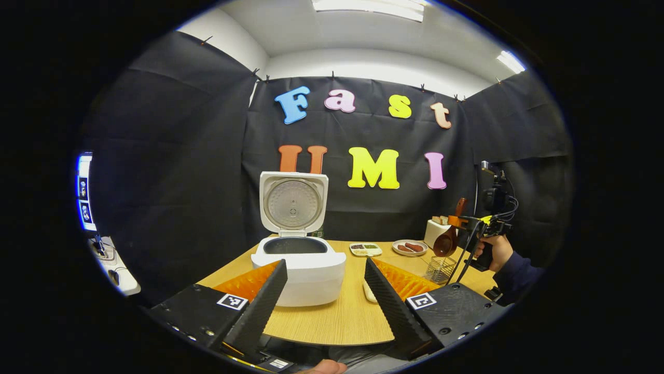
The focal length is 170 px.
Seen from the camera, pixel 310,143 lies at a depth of 1015 mm.
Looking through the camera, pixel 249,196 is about 1000 mm away.
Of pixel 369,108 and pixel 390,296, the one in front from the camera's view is pixel 390,296.
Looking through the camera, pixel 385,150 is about 1004 mm away.
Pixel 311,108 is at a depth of 1008 mm.
